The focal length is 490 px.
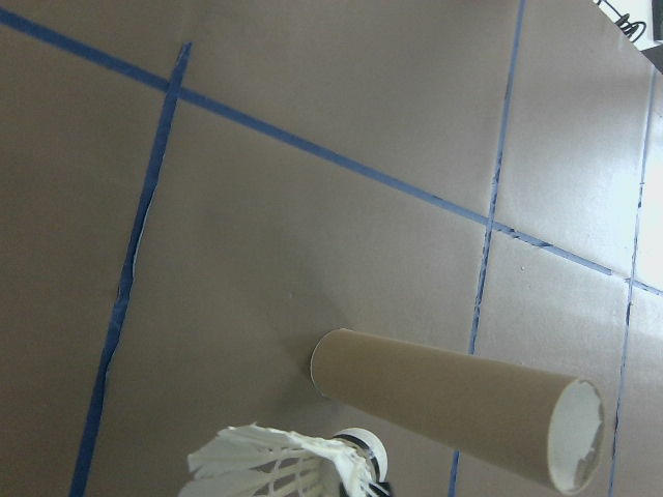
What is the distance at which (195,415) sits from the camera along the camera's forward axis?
0.386m

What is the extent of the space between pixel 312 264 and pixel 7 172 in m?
0.243

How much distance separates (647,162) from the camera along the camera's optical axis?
2.766ft

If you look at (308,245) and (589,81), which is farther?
(589,81)

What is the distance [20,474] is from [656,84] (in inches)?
41.58

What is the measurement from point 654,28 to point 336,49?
2.658 feet

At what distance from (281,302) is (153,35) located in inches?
9.26

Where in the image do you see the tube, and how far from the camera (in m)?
[457,408], 0.309 m

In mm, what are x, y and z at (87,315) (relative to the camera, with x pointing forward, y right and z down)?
(342, -171, 41)

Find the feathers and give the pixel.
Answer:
(279,466)

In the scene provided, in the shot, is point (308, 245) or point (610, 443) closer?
point (308, 245)

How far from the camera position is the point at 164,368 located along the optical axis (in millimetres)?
372

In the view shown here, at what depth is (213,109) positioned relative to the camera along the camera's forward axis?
39.5cm

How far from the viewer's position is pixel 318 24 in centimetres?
45.3

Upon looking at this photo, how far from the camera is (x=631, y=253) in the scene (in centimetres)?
80.7

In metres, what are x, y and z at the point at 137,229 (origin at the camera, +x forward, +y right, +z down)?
(0.362, -0.144, -0.021)

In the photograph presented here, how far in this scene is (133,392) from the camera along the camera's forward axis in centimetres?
35.9

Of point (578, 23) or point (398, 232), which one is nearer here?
point (398, 232)

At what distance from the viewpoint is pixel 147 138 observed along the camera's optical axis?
14.38 inches
